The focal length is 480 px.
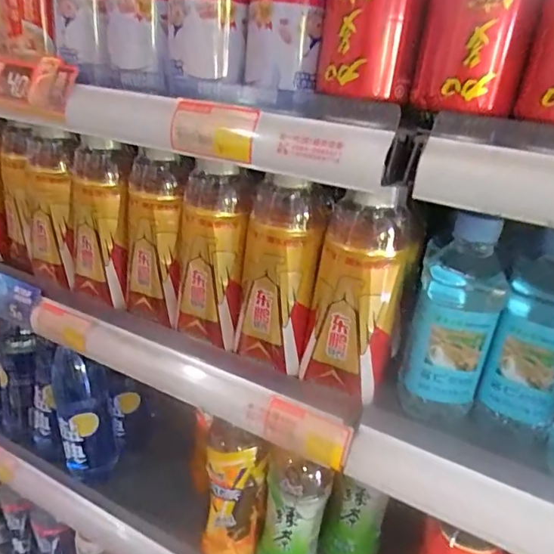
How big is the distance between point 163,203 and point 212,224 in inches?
2.49

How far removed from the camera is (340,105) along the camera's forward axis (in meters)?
0.324

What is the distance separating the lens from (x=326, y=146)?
0.309 meters

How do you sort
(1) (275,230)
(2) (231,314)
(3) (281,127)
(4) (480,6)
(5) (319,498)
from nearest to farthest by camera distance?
(4) (480,6) → (3) (281,127) → (1) (275,230) → (2) (231,314) → (5) (319,498)

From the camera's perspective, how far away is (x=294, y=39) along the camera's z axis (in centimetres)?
33.4

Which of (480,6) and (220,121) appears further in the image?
(220,121)

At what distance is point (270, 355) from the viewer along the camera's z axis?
0.420 m

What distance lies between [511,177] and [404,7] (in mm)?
127

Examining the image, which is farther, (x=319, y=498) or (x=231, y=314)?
(x=319, y=498)

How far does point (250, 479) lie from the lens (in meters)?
0.495

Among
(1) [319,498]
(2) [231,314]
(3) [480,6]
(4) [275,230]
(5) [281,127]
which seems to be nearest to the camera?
(3) [480,6]

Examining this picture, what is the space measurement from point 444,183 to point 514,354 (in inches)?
6.36

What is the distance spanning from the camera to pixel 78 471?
2.095ft

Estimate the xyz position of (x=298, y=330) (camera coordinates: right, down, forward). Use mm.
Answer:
(18, 45, 402)

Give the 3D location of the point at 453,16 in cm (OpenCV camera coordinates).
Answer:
(10.6, -15.6, 28.5)

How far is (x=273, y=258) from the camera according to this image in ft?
1.254

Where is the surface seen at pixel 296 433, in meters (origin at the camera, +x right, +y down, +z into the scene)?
(0.016, 0.128, 0.394)

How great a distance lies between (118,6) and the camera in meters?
0.383

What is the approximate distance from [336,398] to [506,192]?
0.210 m

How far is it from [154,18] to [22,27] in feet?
0.478

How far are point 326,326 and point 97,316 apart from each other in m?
0.248

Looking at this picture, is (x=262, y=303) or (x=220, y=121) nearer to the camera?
(x=220, y=121)

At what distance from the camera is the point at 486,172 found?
27.5 centimetres
